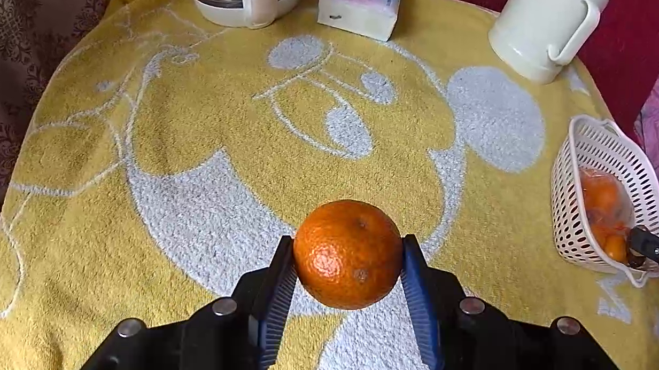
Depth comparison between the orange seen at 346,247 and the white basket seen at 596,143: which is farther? white basket
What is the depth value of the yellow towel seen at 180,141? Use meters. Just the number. 0.27
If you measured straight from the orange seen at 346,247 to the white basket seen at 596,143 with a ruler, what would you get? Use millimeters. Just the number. 343
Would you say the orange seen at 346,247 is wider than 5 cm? no
